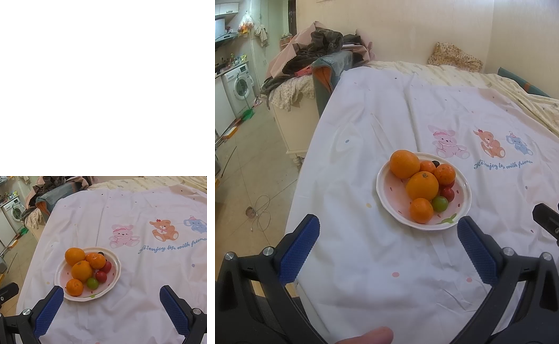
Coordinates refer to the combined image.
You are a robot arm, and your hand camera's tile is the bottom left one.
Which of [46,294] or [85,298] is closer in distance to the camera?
[85,298]

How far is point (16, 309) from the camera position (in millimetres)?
308

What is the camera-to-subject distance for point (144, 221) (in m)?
0.464

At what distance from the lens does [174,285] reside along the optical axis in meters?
0.250

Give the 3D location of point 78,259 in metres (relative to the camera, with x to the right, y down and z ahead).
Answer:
(-0.073, -0.002, 0.346)

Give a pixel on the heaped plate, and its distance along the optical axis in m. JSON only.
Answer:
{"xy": [117, 268], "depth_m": 0.326}

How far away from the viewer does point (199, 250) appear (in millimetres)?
285

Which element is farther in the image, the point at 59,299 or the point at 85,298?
the point at 85,298

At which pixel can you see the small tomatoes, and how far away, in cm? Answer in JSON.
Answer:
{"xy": [101, 276], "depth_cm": 31.4}

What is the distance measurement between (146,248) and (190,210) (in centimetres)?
39.0

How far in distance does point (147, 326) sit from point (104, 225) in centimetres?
42.1

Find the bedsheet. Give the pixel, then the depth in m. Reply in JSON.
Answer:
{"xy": [155, 279], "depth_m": 0.281}

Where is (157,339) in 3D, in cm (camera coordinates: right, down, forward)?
(9.6, 15.0, 16.9)

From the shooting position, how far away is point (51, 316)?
0.083 metres

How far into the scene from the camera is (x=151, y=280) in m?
0.281

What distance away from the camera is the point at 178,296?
0.747ft

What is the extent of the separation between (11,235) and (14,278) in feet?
4.722

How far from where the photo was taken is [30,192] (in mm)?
704

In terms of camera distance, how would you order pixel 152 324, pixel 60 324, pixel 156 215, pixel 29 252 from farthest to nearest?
pixel 29 252 > pixel 156 215 > pixel 60 324 > pixel 152 324

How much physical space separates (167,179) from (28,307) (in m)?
1.388
